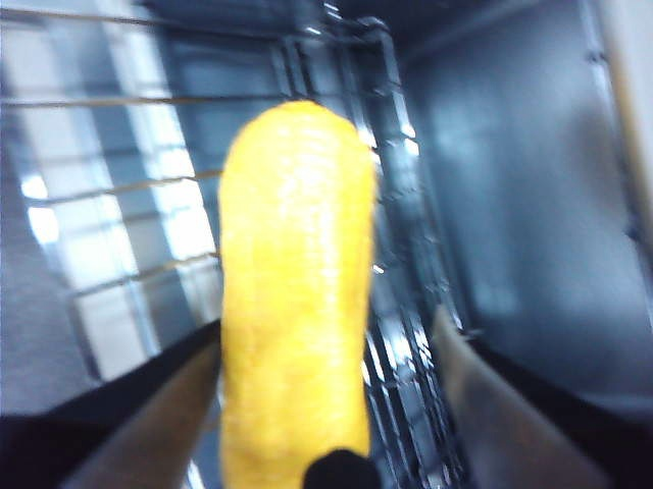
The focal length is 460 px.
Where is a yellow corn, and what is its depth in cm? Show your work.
Location: (297, 286)
Edges: (222, 294), (368, 294)
Span in pixels = 368 - 222 = 146 px
Real span ≈ 3.7 cm
Depth = focal length · real span / span in pixels = 460 · 3.7 / 146 = 11.7 cm
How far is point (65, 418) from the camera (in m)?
0.077
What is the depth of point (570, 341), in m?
0.270
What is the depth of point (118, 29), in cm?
18.8
